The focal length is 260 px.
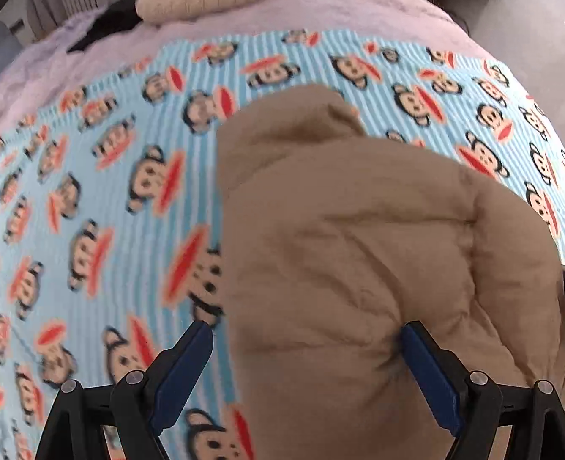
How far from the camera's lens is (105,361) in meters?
0.184

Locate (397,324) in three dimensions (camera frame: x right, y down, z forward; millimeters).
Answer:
(53, 44, 107)

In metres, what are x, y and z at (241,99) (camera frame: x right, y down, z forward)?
(-0.055, -0.167, 0.301)

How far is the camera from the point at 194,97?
30.6 centimetres

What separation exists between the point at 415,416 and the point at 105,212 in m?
0.330

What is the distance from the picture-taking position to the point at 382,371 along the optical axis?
0.098 m

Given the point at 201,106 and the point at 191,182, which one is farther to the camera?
the point at 201,106

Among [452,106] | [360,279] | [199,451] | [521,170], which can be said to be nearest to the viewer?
[360,279]

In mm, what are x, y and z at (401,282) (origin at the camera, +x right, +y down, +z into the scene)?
(57, 25, 113)

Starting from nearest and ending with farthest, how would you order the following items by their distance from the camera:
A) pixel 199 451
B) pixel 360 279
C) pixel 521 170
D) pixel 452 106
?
1. pixel 360 279
2. pixel 199 451
3. pixel 521 170
4. pixel 452 106

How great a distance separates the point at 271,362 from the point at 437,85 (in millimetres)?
446

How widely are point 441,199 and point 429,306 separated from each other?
2.37 inches

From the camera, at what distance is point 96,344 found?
0.191 metres

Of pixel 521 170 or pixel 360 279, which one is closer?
pixel 360 279

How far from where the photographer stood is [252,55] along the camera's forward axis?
0.344m

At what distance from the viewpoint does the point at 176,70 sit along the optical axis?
0.329 metres

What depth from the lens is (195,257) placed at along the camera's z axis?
22.4cm

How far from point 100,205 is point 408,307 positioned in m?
0.320

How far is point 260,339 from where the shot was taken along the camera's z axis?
0.363 ft

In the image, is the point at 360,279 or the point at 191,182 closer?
the point at 360,279

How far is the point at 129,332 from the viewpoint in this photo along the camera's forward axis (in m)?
0.196

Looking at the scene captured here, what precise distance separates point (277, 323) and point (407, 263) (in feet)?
0.224

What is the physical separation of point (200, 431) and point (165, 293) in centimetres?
12.4
